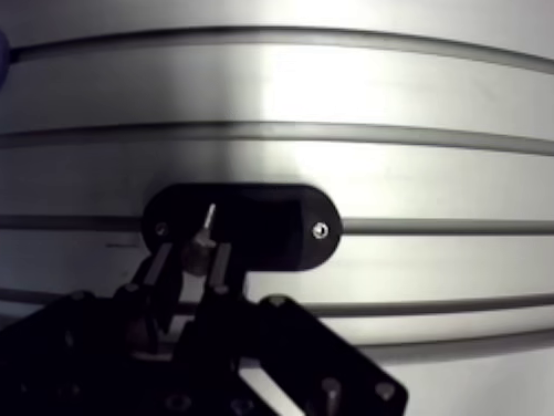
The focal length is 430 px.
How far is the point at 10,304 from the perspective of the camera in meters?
0.237

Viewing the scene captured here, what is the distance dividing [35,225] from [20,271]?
0.033 meters

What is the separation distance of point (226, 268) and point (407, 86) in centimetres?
13.5

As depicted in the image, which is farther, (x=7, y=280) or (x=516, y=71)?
(x=7, y=280)

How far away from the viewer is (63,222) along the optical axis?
0.229 m

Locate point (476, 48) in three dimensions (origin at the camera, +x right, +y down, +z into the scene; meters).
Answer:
(0.113, -0.091, 0.209)

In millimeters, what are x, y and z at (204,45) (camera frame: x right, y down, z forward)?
(-37, -83, 204)

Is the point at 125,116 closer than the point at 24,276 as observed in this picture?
Yes

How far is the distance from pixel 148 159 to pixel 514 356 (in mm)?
255

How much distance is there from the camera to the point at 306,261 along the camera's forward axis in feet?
0.711

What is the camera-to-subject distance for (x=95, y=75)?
206mm

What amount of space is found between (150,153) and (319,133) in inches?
3.51

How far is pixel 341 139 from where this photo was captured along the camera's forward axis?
21.8 cm

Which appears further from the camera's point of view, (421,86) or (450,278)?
(450,278)

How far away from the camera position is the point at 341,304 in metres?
0.242

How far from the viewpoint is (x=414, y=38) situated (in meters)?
0.207

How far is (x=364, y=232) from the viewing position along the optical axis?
0.230 m

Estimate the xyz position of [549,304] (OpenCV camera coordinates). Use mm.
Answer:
(187, 65, 241)

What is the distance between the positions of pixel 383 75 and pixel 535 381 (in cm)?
22.9

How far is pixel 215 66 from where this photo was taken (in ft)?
0.676

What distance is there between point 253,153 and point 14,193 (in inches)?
5.76
